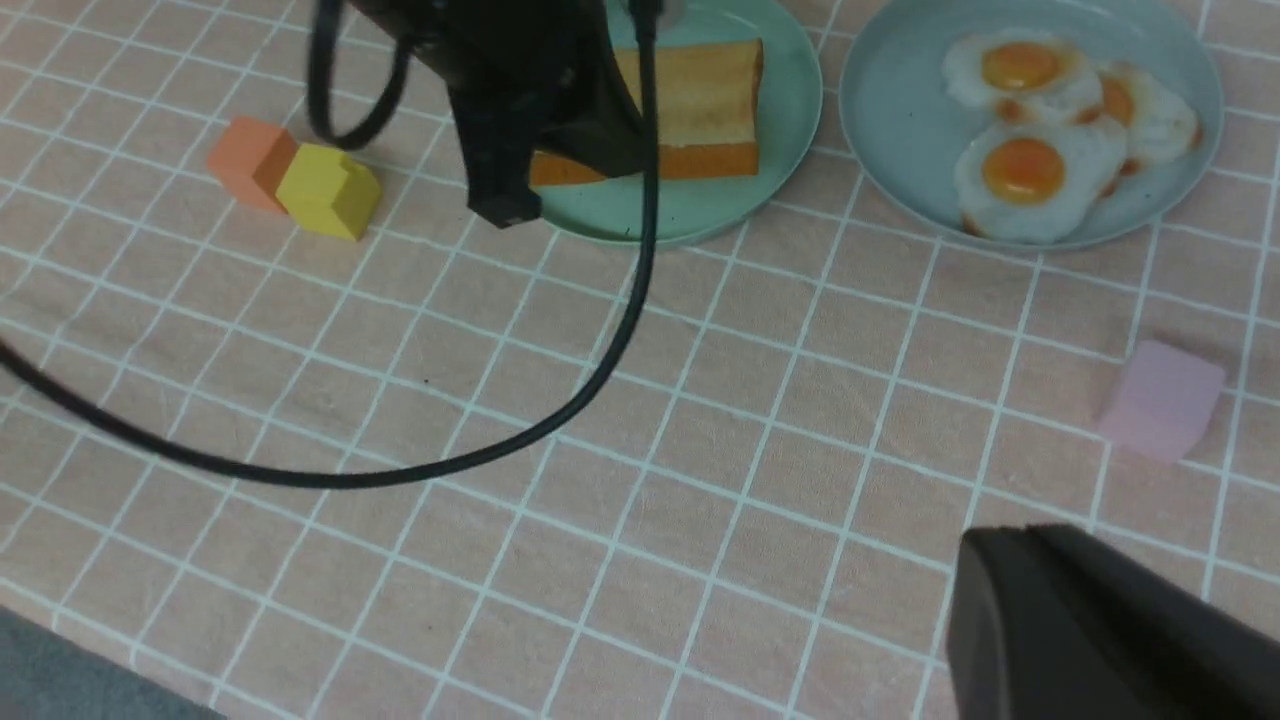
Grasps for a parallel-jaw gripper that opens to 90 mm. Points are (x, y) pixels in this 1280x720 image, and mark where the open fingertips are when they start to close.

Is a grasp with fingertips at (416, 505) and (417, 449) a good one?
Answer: Yes

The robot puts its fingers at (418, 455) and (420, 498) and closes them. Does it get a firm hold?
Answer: Yes

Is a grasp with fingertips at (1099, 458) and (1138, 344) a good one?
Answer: Yes

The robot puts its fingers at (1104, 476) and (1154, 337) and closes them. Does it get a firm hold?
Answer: Yes

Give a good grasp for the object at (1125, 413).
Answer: [[1080, 383], [1216, 438]]

